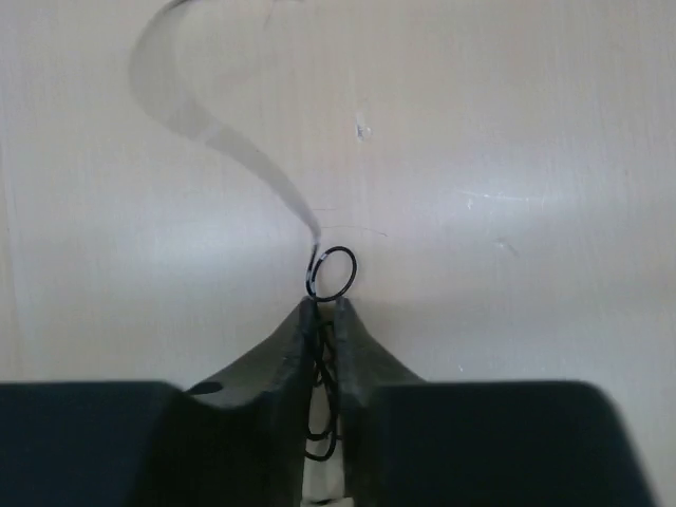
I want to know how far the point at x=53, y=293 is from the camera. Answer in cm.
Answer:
It's roughly 15.9 centimetres from the lens.
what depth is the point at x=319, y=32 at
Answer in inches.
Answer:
The camera is 6.2 inches from the point at x=319, y=32.
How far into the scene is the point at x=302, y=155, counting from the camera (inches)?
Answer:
Estimated at 6.2 inches.
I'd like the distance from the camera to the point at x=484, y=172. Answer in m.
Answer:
It's about 0.155 metres away.
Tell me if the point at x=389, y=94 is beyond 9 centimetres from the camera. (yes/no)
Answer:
Yes
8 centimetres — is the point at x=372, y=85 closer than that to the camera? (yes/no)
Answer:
No
